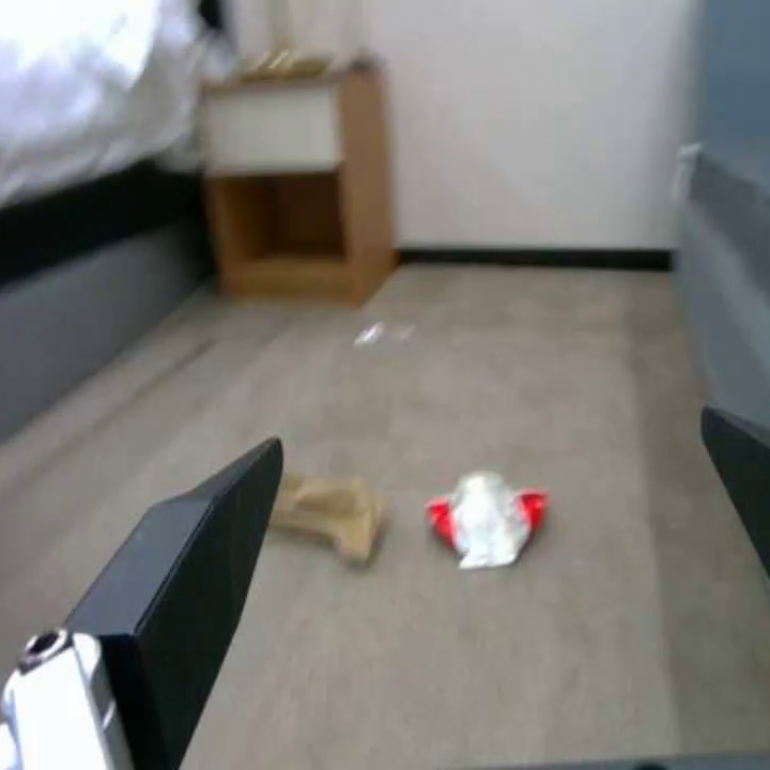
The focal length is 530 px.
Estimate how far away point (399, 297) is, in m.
1.430
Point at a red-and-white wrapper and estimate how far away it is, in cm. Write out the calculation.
Pixel: (486, 520)
Endpoints: (452, 547), (528, 488)
Size in pixels = sqrt((528 - 452)**2 + (547 - 488)**2) = 96 px
Real size ~ 12.6 cm
Distance = focal length * real size / size in pixels = 530 * 12.6 / 96 = 69.6 cm
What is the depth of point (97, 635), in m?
0.069
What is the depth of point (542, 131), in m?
1.445
